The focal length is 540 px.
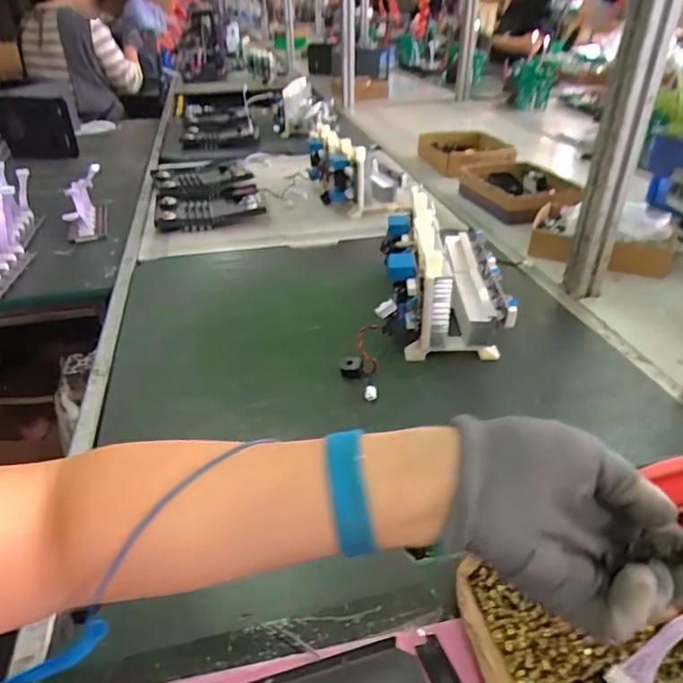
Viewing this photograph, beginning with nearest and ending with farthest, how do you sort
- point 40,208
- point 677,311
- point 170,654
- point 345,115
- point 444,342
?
1. point 170,654
2. point 444,342
3. point 677,311
4. point 40,208
5. point 345,115

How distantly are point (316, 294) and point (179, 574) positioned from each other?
1.841 feet

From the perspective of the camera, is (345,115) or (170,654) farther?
(345,115)

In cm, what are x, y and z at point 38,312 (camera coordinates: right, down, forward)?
(-46.6, -4.5, 83.3)

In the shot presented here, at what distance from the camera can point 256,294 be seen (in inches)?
32.92

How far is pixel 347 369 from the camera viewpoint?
2.003 feet

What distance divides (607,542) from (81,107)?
2714mm

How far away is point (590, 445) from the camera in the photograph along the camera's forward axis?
0.263 metres

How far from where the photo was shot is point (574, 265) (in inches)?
29.15

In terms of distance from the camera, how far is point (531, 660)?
33.5 cm

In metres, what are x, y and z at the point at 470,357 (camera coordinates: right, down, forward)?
(0.152, 0.019, 0.642)

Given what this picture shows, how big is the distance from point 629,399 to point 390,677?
1.321 ft

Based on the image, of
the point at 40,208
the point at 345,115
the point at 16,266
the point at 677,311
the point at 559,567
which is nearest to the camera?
the point at 559,567

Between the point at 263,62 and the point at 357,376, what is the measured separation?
206.7 centimetres

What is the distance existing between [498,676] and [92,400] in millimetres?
513

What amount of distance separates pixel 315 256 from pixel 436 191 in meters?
0.385

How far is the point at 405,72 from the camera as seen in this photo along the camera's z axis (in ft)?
7.877

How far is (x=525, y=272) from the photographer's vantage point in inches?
33.10

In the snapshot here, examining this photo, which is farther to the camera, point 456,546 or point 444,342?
point 444,342

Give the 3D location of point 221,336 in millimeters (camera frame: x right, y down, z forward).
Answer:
(-162, -7, 736)

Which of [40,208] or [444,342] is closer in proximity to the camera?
[444,342]

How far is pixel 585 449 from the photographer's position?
262mm

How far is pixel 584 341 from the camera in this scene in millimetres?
680
